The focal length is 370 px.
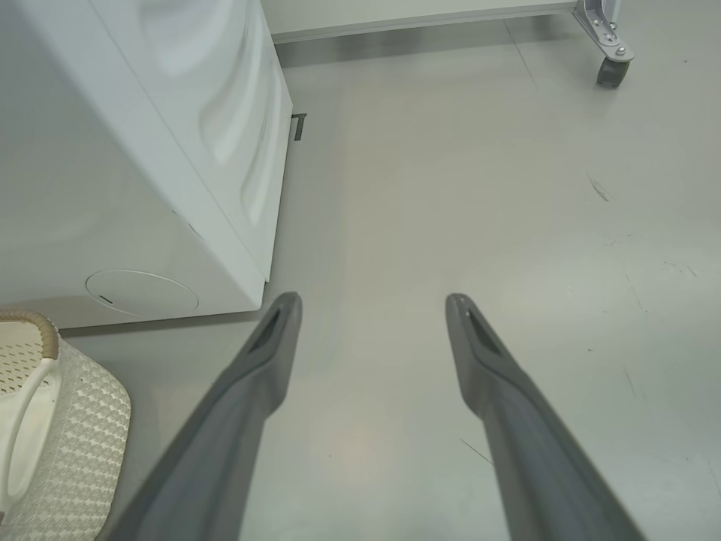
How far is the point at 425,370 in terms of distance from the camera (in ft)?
1.264

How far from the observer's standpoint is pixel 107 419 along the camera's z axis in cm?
34.5

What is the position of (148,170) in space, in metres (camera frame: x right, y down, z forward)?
(-0.145, -0.068, 0.248)

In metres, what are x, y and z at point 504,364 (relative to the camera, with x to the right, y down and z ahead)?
(0.032, 0.021, 0.082)

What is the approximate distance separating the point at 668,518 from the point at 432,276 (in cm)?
30.0

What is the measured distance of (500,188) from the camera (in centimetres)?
51.6

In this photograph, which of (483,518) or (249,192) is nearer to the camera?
(483,518)

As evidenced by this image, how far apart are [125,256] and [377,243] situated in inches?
11.26

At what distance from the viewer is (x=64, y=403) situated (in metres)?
0.293

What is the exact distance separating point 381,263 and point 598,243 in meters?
0.266

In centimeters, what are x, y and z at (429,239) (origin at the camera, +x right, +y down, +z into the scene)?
(9.1, -4.0, 48.1)

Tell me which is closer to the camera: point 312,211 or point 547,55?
point 312,211

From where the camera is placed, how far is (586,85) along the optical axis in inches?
24.57

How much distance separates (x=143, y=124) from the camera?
0.805 ft

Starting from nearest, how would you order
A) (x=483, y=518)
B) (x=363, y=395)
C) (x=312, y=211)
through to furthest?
(x=483, y=518) → (x=363, y=395) → (x=312, y=211)

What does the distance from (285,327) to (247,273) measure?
32.1cm

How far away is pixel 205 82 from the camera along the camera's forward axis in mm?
333

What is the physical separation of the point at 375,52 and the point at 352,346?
2.149 ft

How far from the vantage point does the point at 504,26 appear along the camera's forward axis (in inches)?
30.23

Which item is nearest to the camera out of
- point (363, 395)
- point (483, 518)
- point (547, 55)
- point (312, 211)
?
point (483, 518)

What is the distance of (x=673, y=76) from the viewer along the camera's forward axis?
0.607 metres

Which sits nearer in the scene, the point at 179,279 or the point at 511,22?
the point at 179,279

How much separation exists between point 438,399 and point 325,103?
1.857ft
